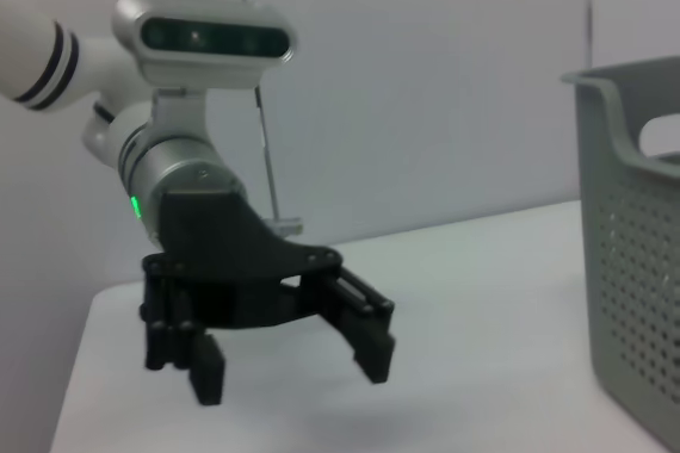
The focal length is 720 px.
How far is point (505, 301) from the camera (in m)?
0.633
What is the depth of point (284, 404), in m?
0.519
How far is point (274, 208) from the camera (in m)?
0.849
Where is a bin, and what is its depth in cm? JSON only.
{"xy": [632, 241], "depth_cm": 39.4}
